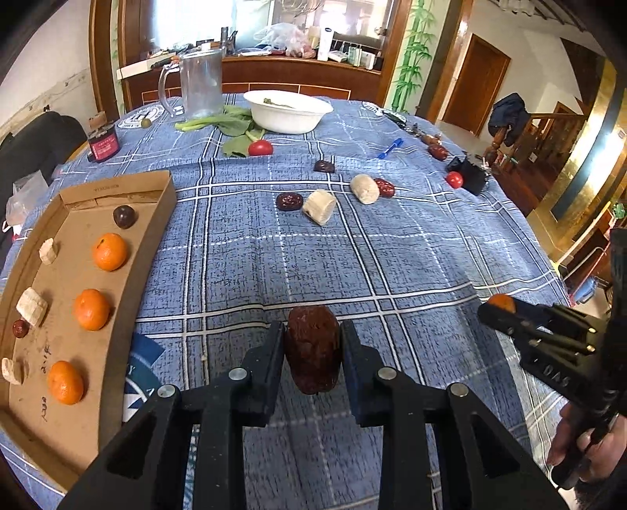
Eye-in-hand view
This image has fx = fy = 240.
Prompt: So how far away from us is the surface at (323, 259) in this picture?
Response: roughly 213 mm

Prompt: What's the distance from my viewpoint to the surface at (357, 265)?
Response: roughly 215 mm

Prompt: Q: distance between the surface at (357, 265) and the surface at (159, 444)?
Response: roughly 199 mm

